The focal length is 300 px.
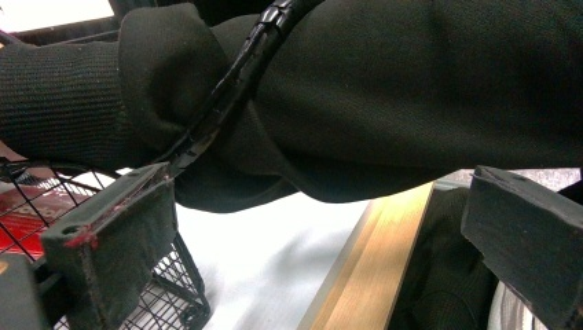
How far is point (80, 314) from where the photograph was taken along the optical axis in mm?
57

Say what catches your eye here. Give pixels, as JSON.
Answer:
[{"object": "dark knit sleeve", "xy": [384, 103]}]

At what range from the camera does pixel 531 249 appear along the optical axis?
0.221 feet

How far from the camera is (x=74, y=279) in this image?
0.05 m
